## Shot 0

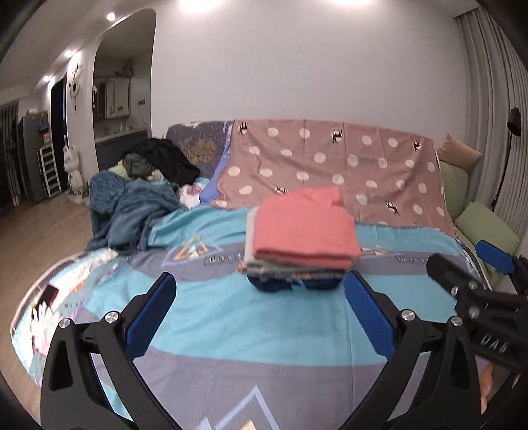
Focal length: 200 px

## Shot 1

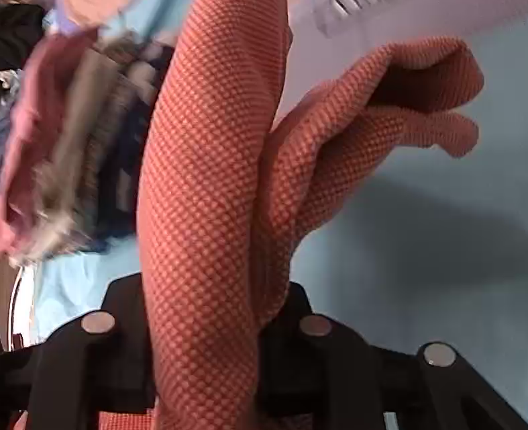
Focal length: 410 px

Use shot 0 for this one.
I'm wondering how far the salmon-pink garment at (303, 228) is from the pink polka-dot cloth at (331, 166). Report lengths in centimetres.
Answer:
Approximately 84.3 centimetres
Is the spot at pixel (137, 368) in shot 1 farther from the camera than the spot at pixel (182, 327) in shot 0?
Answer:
No
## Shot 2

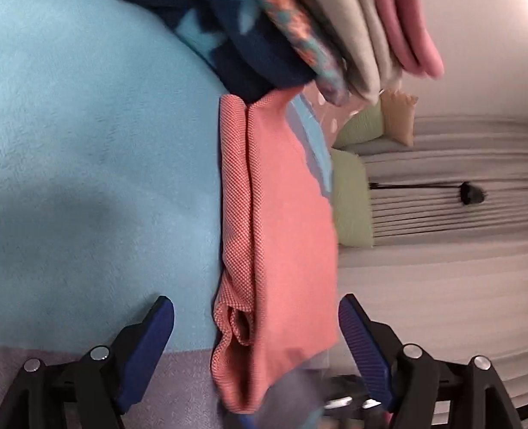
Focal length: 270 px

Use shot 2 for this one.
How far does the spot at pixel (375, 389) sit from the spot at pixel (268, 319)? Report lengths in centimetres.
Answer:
Approximately 11.8 centimetres
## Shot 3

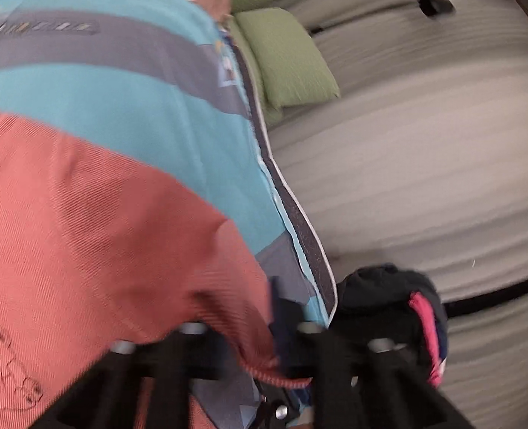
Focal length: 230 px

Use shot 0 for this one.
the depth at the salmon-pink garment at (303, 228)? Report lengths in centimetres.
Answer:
Approximately 38.6 centimetres
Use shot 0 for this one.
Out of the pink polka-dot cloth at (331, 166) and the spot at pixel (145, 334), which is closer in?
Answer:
The spot at pixel (145, 334)
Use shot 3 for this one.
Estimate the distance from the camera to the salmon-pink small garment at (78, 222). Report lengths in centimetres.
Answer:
Approximately 11.5 centimetres
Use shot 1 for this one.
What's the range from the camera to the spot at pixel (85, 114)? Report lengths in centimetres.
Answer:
Approximately 40.1 centimetres
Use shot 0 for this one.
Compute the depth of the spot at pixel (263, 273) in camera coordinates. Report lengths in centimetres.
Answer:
Approximately 39.6 centimetres
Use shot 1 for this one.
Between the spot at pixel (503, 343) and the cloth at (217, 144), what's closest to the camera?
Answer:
The cloth at (217, 144)
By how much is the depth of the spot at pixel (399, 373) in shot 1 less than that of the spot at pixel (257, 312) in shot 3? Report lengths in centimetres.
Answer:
4.6 centimetres
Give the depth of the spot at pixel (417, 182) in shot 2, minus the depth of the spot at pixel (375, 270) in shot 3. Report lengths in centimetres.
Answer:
78.8 centimetres
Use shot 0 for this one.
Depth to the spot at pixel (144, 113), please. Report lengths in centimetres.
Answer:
Approximately 277.0 centimetres
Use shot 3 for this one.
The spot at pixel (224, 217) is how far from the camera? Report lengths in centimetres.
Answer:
Approximately 26.4 centimetres
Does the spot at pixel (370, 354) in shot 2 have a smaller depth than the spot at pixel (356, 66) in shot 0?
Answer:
Yes
